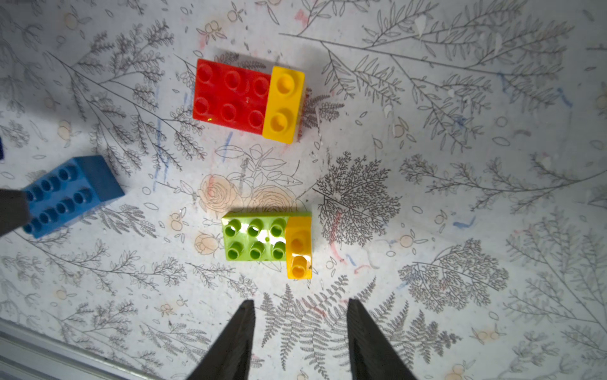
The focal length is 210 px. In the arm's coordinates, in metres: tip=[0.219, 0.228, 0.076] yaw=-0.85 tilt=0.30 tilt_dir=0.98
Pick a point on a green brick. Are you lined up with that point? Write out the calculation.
Green brick: at (254, 240)
Where the gripper would land: (306, 269)
Offset right in the picture ~ -0.037 m
Offset up in the picture ~ 0.008 m
Picture right, in the arm's axes = (cos(yaw), sin(yaw)) = (cos(-0.85), sin(-0.85)) = (0.660, -0.751)
Picture up, in the arm's axes = (-sin(yaw), cos(yaw)) = (0.751, 0.660)
Move = offset right * picture right + offset up * picture up = -0.037 * (0.660, -0.751) + 0.008 * (0.751, 0.660) = (-0.018, 0.033) m
Goal = tip + move = (0.219, 0.228) + (-0.018, 0.033) = (0.201, 0.261) m
Distance to move = sqrt((-0.018)**2 + 0.033**2) = 0.038 m
Lined up (within 0.02 m)? 0.038 >= 0.02, so no
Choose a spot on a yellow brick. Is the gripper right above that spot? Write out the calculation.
Yellow brick: at (298, 249)
Where the gripper would land: (306, 269)
Offset right in the picture ~ -0.004 m
Offset up in the picture ~ 0.012 m
Picture right, in the arm's axes = (cos(yaw), sin(yaw)) = (cos(-0.85), sin(-0.85)) = (0.660, -0.751)
Picture up, in the arm's axes = (-sin(yaw), cos(yaw)) = (0.751, 0.660)
Move = offset right * picture right + offset up * picture up = -0.004 * (0.660, -0.751) + 0.012 * (0.751, 0.660) = (0.006, 0.011) m
Goal = tip + move = (0.219, 0.228) + (0.006, 0.011) = (0.225, 0.239) m
Distance to move = sqrt(0.006**2 + 0.011**2) = 0.013 m
Lined up (within 0.02 m)? 0.013 < 0.02, so yes
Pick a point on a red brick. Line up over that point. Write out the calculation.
Red brick: at (230, 95)
Where the gripper would land: (306, 269)
Offset right in the picture ~ -0.046 m
Offset up in the picture ~ 0.095 m
Picture right, in the arm's axes = (cos(yaw), sin(yaw)) = (cos(-0.85), sin(-0.85)) = (0.660, -0.751)
Picture up, in the arm's axes = (-sin(yaw), cos(yaw)) = (0.751, 0.660)
Move = offset right * picture right + offset up * picture up = -0.046 * (0.660, -0.751) + 0.095 * (0.751, 0.660) = (0.041, 0.097) m
Goal = tip + move = (0.219, 0.228) + (0.041, 0.097) = (0.260, 0.325) m
Distance to move = sqrt(0.041**2 + 0.097**2) = 0.105 m
Lined up before moving (within 0.02 m)? 0.105 >= 0.02, so no
